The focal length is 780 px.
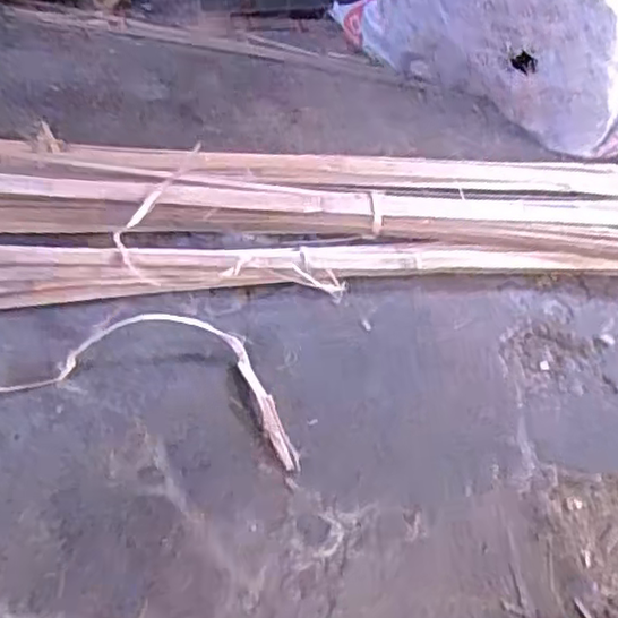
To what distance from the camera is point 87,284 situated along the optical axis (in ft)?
2.664

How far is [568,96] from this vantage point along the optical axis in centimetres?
104.5

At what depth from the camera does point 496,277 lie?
0.909 m

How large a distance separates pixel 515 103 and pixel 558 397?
0.482 m

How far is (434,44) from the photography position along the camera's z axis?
1.062 metres

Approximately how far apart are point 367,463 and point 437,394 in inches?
4.29

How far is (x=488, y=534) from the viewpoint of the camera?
683 mm

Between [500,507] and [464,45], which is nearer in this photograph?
[500,507]

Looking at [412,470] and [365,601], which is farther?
[412,470]

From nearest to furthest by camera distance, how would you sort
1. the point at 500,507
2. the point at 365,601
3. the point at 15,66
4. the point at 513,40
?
the point at 365,601 < the point at 500,507 < the point at 513,40 < the point at 15,66

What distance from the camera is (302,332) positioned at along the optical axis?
2.652ft

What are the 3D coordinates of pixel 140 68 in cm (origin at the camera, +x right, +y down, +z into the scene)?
(-25.8, -36.9, 117.3)

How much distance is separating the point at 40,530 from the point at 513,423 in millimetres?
432

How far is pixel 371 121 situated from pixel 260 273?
0.402 metres

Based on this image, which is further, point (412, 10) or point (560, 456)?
point (412, 10)

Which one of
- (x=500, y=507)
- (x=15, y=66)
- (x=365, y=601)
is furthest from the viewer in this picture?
(x=15, y=66)

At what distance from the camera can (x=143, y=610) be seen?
0.607 meters

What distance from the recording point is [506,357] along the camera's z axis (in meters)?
0.816

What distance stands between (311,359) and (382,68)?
0.561 meters

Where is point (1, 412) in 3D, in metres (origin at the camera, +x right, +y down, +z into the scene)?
(-0.271, 0.090, 0.707)

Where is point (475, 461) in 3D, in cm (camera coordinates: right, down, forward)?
(15.3, 13.8, 72.6)

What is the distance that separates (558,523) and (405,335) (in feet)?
0.751

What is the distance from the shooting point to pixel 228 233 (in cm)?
91.1
